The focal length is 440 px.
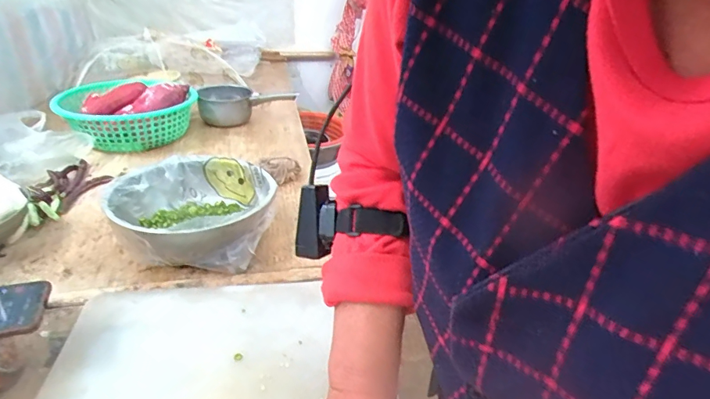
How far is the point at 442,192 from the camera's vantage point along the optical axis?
0.799ft

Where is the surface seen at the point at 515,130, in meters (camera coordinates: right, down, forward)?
(0.077, -0.033, 0.210)

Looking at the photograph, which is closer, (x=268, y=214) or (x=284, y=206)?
(x=268, y=214)

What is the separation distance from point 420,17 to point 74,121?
1088mm

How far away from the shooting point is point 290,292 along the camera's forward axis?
644mm

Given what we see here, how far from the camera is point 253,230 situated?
719 mm

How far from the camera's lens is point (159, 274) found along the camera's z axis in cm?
69.1

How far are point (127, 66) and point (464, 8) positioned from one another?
164.8 cm

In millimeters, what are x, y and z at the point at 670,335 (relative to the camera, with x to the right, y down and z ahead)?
(110, 47, 152)

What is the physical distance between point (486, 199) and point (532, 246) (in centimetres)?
3.3

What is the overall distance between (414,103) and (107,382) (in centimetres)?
49.2

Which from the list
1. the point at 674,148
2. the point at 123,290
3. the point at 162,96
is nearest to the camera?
the point at 674,148

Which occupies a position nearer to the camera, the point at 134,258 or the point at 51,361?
the point at 51,361

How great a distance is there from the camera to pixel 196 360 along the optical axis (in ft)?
1.767

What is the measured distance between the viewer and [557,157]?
0.195 meters

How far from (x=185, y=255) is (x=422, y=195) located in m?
0.521

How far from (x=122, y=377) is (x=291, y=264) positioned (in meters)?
0.289

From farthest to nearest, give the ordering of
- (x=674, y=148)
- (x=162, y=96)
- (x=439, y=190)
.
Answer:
(x=162, y=96) → (x=439, y=190) → (x=674, y=148)

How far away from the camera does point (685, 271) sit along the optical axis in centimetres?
14.4

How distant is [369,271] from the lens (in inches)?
14.06

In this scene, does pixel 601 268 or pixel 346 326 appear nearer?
pixel 601 268

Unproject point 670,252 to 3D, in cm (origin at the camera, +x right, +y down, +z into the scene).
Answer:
(10.5, 1.8, 14.6)

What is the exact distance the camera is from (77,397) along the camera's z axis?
0.485 m
